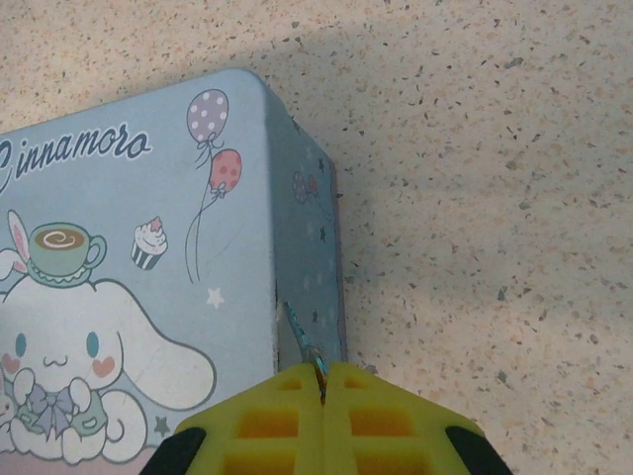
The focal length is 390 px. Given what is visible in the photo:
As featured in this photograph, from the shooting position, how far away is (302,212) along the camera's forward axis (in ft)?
0.42

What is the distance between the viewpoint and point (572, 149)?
0.15 meters

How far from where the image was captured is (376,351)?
167 millimetres

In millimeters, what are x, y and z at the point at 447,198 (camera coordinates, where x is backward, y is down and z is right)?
(-164, -18, 55)

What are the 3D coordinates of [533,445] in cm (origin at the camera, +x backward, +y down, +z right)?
(-14.3, 7.6, 8.0)

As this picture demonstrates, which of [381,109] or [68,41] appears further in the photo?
[68,41]

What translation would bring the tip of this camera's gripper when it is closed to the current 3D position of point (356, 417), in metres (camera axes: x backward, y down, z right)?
(0.022, -0.002, 0.006)

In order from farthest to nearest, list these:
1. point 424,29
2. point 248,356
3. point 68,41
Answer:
point 68,41
point 424,29
point 248,356

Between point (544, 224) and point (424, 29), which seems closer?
point (544, 224)

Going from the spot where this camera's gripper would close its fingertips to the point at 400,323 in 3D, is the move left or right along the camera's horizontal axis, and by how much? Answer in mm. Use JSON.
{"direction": "right", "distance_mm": 34}

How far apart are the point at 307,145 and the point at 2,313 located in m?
0.13

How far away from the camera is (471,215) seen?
160mm

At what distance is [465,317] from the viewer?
0.16 meters

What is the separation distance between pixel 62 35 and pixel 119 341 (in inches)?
9.97

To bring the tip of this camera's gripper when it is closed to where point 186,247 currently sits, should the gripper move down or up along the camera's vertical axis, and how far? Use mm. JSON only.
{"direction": "up", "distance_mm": 33}

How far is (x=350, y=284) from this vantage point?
0.571 ft

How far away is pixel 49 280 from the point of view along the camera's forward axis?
13.2cm

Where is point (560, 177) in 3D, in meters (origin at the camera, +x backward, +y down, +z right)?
(-0.150, -0.025, 0.095)

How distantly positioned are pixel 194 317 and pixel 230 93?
6.7 cm

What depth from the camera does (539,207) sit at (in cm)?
15.2

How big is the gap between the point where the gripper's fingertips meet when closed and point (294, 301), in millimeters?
28

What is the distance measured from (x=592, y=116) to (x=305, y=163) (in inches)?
4.49

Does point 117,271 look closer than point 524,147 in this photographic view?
Yes

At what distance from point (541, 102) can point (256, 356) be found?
0.15 meters

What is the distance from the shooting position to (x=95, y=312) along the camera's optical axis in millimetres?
123

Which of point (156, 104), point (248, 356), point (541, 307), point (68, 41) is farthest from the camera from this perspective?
point (68, 41)

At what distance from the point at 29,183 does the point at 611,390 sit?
22.4cm
